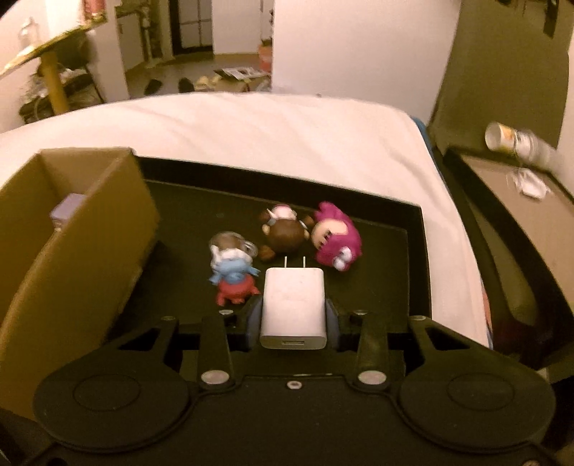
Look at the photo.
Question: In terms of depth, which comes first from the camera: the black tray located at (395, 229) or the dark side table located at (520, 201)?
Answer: the black tray

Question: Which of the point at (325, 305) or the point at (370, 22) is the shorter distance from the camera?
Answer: the point at (325, 305)

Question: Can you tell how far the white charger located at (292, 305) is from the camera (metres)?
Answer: 0.122 metres

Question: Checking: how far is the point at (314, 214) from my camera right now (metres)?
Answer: 0.255 metres

